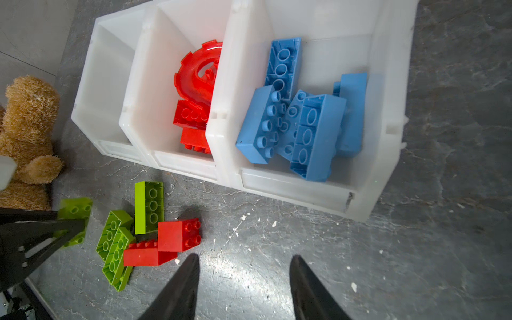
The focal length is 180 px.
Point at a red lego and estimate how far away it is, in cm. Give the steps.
Location: (178, 234)
Endpoints: (158, 238), (199, 233)
Size in pixels = √((199 - 158)² + (238 - 233)²) = 41 px
Physical size ≈ 4.7 cm
Depth = focal length × physical size / size in pixels = 180 × 4.7 / 41 = 20.6 cm
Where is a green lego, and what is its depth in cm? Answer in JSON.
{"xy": [148, 190], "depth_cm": 24.4}
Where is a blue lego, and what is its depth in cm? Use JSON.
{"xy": [258, 137], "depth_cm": 15.0}
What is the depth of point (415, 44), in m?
0.17
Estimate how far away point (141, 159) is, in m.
0.23
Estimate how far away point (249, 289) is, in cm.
19.6
